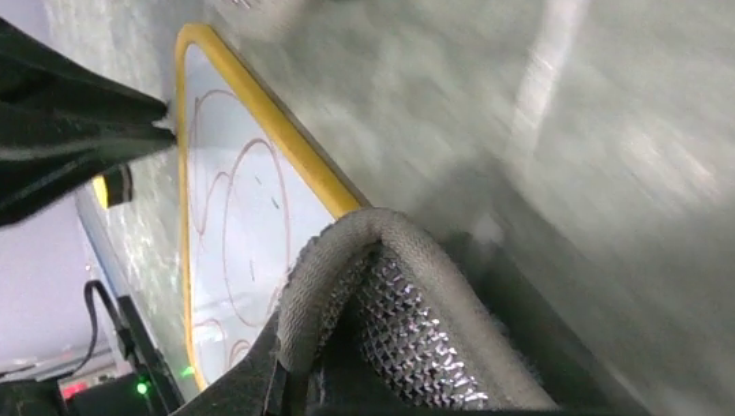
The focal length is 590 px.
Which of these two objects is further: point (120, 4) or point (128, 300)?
point (128, 300)

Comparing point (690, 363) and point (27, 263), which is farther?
point (27, 263)

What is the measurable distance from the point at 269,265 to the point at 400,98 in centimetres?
8.9

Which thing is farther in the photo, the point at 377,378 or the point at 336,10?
the point at 336,10

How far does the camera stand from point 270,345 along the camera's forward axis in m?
0.112

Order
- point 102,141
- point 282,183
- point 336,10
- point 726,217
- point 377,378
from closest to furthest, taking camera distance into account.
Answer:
point 726,217, point 377,378, point 336,10, point 282,183, point 102,141

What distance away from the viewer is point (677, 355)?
0.079 meters

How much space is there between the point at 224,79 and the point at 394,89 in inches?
3.35

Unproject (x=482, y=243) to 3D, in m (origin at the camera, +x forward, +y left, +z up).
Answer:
(0.105, -0.020, -0.006)

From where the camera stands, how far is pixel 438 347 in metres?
0.096

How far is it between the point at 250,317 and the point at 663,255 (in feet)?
0.537

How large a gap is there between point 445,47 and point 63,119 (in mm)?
149

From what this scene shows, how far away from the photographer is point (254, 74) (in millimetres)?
167

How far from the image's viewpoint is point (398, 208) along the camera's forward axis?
12.4cm

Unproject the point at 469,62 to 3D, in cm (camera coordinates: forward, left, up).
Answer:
(9.8, -1.6, 2.3)

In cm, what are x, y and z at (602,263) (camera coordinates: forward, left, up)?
(8.5, -3.3, -0.8)

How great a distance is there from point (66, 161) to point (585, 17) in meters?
0.197

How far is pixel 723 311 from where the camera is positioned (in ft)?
0.237

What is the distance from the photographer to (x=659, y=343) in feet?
0.263

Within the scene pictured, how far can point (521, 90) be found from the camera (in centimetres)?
9.0

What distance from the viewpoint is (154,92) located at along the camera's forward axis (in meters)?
0.261

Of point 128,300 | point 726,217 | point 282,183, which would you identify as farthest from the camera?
point 128,300

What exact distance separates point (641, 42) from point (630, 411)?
0.052m
